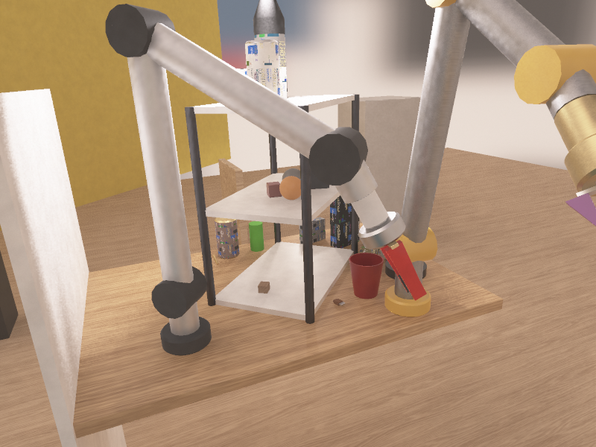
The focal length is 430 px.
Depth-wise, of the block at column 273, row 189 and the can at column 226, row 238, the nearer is the block.
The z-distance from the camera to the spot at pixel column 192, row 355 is 85.5cm.
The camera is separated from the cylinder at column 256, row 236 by 133.6cm.
